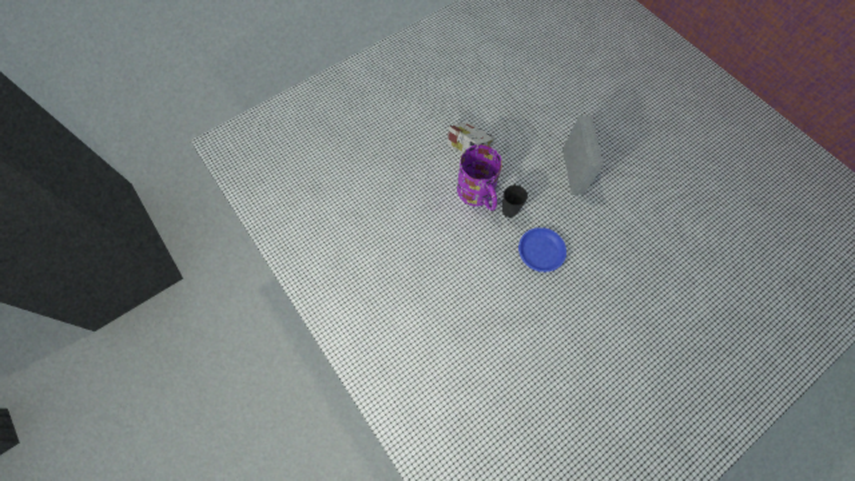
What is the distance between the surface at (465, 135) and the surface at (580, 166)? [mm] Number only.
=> 244
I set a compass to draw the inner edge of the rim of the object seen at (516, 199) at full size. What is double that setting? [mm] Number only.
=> 45
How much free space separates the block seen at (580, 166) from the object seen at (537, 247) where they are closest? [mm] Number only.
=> 107
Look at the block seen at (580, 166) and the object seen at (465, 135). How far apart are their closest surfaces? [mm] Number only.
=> 152
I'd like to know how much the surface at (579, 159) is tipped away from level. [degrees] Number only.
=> 90
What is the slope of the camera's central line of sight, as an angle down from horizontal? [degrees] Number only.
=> 67
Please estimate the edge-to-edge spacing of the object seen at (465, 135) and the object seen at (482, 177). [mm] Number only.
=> 29
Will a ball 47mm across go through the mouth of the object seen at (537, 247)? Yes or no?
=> yes
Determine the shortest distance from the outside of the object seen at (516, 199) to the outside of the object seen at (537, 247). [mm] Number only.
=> 43
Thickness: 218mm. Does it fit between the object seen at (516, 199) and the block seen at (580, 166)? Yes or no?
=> no
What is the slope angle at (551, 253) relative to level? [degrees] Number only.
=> 1
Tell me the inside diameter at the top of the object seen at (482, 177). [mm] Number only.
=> 80
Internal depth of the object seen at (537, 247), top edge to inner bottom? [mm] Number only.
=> 12
